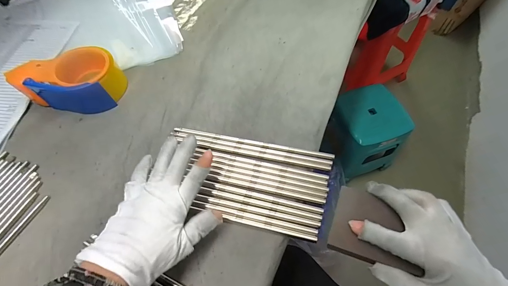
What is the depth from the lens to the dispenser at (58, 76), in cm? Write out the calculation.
Edges: (10, 84), (113, 57)
Actual span across the line of sight: about 16.1 cm
Apparent span = sqrt((113 - 10)^2 + (84 - 57)^2) = 106 px
Focal length: about 250 px
Distance from the camera = focal length * actual span / apparent span = 250 * 16.1 / 106 = 38.0 cm
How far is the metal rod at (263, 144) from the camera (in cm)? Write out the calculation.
Edges: (172, 131), (333, 155)
Actual span across the line of sight: about 22.6 cm
Apparent span = sqrt((333 - 172)^2 + (155 - 131)^2) = 163 px
Distance from the camera = focal length * actual span / apparent span = 250 * 22.6 / 163 = 34.7 cm
